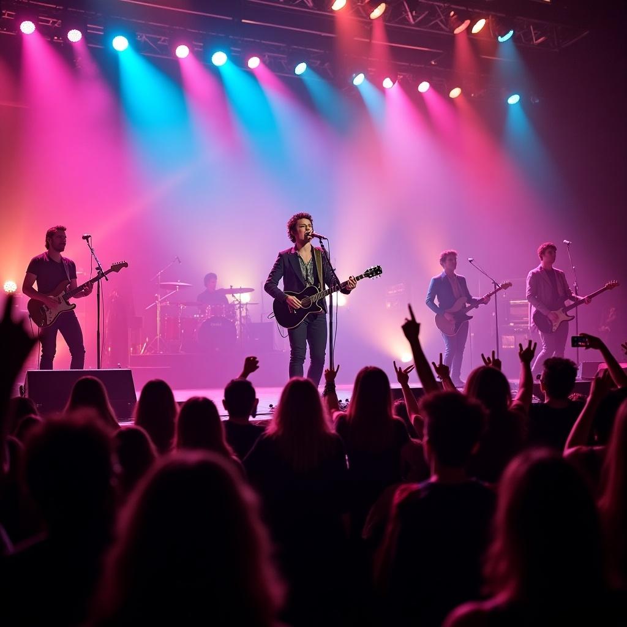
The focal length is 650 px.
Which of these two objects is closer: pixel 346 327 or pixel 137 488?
pixel 137 488

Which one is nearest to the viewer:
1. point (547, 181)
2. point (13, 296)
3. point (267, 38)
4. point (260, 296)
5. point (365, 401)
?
point (13, 296)

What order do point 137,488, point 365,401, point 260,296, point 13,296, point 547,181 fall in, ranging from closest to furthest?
point 137,488
point 13,296
point 365,401
point 547,181
point 260,296

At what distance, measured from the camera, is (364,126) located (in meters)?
13.1

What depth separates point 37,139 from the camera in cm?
1215

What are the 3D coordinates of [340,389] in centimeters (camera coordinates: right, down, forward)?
(41, 117, 1003)

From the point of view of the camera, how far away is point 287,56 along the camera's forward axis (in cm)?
1059

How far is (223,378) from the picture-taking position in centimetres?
1188

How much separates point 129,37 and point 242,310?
6586 millimetres

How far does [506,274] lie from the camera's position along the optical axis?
13391mm

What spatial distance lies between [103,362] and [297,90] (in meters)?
6.30

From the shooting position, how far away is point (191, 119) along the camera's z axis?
41.3ft

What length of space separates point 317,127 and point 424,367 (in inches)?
429

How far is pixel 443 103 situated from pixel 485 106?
0.84 m

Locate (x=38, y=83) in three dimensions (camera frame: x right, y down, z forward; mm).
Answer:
(-4557, -3816, 10805)

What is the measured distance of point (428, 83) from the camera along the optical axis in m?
11.6

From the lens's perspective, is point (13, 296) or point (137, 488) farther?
point (13, 296)

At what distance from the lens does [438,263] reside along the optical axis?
1454 centimetres

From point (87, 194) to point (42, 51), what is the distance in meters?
3.26

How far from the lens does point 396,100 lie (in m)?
12.8

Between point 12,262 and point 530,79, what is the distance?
33.9ft

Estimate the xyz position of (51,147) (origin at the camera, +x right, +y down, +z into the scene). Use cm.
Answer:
(-498, -315, 1237)

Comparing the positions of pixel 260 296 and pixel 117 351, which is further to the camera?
pixel 260 296
